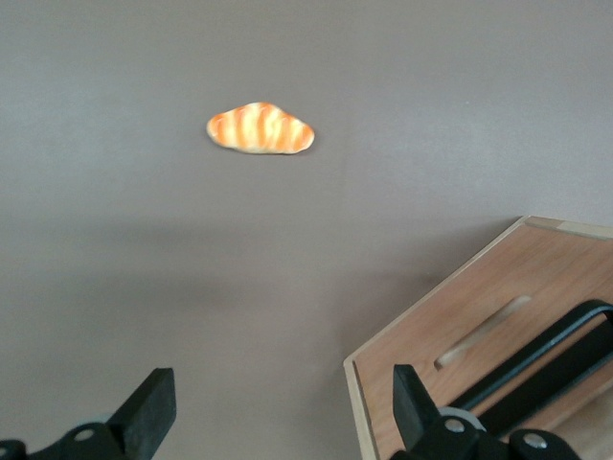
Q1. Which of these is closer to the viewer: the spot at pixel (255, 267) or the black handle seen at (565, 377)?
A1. The black handle seen at (565, 377)

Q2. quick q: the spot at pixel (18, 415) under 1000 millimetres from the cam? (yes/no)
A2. Yes

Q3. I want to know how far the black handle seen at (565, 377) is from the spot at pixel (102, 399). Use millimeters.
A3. 591 millimetres

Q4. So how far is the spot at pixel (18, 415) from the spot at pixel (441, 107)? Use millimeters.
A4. 757 millimetres

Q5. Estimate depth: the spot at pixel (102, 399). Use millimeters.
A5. 553 millimetres

